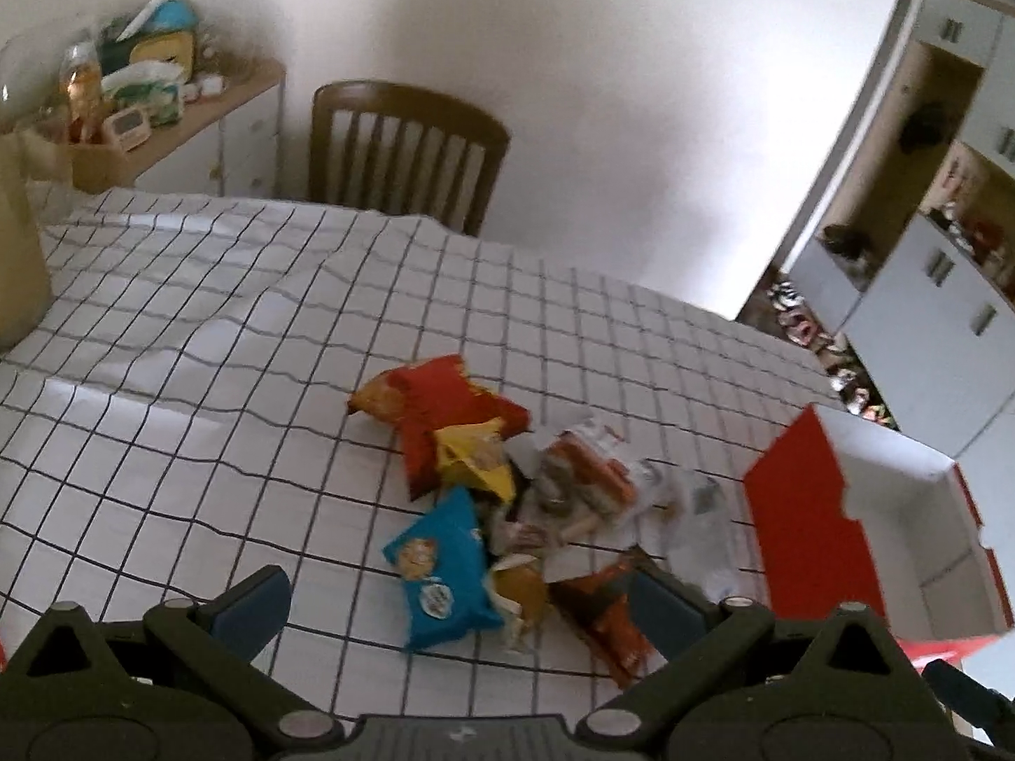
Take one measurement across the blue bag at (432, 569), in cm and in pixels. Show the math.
True span ≈ 4.9 cm
Edges: (399, 578), (487, 556)
Apparent span = √((487 - 399)² + (578 - 556)²) = 91 px
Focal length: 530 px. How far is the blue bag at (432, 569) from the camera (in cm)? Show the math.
Depth = focal length × true span / apparent span = 530 × 4.9 / 91 = 28.5 cm
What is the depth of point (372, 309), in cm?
45.5
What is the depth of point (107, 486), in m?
0.292
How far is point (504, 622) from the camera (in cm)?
25.5
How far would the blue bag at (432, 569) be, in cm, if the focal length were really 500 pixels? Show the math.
Depth = focal length × true span / apparent span = 500 × 4.9 / 91 = 26.9 cm
